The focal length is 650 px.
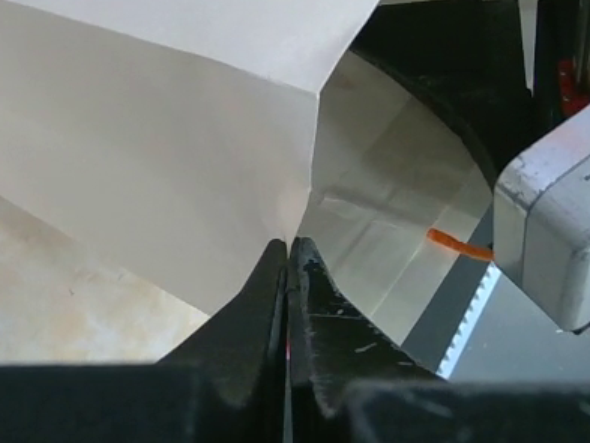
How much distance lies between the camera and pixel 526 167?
0.417 ft

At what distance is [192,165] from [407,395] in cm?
11.8

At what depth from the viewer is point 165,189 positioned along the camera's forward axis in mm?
161

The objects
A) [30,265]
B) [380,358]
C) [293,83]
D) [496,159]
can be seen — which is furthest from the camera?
[30,265]

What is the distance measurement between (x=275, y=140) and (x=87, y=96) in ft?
0.182

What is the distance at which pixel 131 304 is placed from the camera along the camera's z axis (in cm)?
36.5

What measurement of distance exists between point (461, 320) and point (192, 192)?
37.1 cm

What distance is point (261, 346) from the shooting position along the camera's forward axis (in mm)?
88

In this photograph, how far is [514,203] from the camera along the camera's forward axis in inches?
5.05

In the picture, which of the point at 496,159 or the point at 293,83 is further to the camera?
the point at 496,159

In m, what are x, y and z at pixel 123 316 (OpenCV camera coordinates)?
(-0.094, 0.052, 0.361)

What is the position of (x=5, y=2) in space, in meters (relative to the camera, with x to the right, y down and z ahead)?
(-0.067, -0.051, 0.145)

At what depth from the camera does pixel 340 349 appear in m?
0.086

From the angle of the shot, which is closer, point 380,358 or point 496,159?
point 380,358

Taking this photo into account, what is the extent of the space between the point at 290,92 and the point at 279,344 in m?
0.044

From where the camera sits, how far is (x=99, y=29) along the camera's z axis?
5.17 inches

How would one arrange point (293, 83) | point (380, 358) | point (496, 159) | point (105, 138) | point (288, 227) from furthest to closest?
point (496, 159) → point (105, 138) → point (288, 227) → point (293, 83) → point (380, 358)

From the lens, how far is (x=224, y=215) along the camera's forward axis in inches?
6.02

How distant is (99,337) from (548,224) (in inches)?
11.15

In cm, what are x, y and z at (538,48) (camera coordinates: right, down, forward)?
(7.3, -5.2, 19.2)

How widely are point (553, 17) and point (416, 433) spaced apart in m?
0.183

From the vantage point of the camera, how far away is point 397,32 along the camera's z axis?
25.6cm

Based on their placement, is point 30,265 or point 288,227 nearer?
point 288,227
